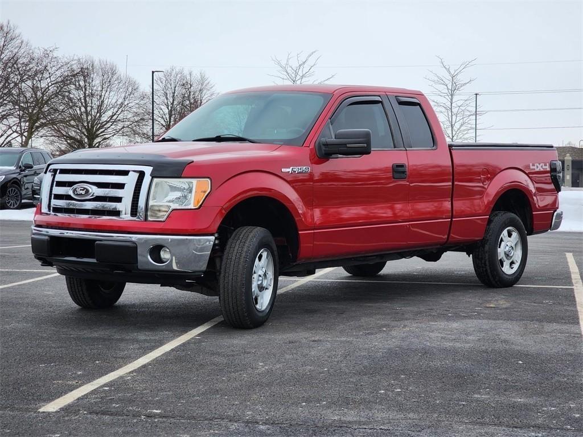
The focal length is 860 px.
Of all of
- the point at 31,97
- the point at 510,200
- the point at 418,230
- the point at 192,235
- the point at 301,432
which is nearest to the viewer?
the point at 301,432

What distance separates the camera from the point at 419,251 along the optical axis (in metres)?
8.75

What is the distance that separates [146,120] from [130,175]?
56.5 metres

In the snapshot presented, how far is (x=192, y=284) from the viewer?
21.5 ft

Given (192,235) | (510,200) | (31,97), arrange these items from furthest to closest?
1. (31,97)
2. (510,200)
3. (192,235)

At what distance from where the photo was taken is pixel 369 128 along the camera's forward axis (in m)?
7.98

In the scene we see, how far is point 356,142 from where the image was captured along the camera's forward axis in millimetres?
7055

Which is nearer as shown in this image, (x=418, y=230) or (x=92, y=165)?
(x=92, y=165)

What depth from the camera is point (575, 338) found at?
6332mm

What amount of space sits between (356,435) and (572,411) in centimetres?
121

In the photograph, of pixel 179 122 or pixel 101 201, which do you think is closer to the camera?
pixel 101 201

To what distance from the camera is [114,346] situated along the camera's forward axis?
5.98 meters

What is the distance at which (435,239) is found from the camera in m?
8.48

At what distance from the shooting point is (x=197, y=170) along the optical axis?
6.23 metres

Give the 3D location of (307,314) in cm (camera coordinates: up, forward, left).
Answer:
(-83, 748, -14)

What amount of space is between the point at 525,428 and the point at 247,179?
10.1ft

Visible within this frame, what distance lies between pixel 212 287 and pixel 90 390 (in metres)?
2.11

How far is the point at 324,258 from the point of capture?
24.2ft

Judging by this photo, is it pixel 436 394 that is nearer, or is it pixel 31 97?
pixel 436 394

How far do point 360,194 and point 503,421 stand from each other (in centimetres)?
358

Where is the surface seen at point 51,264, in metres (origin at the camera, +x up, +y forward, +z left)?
(-0.36, 6.78, 1.88)

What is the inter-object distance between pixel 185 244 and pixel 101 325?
47.5 inches

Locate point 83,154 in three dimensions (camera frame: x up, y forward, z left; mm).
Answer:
(496, 6695, 1607)
